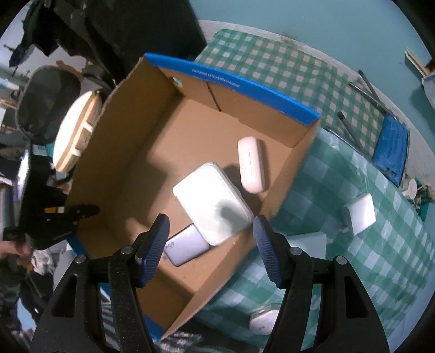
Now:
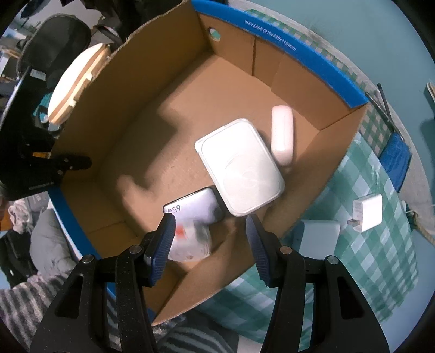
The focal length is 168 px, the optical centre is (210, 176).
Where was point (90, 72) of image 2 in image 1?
[85, 121]
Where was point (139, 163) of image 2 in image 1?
[139, 207]
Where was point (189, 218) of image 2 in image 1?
[184, 250]
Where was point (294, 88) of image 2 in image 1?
[255, 117]
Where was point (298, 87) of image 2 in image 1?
[257, 115]
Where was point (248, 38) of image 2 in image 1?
[201, 83]
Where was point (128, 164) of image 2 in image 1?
[130, 209]
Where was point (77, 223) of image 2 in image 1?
hidden
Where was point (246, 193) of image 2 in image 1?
[220, 226]
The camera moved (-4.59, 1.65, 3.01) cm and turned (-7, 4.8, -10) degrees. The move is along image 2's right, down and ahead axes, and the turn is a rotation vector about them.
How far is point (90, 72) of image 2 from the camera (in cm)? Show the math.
In image 1: (85, 121)
Lens distortion: too large to triangulate
Estimated depth ≈ 46.1 cm
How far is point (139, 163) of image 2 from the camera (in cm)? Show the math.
In image 1: (139, 207)
Lens distortion: too large to triangulate
Estimated depth ≈ 23.3 cm
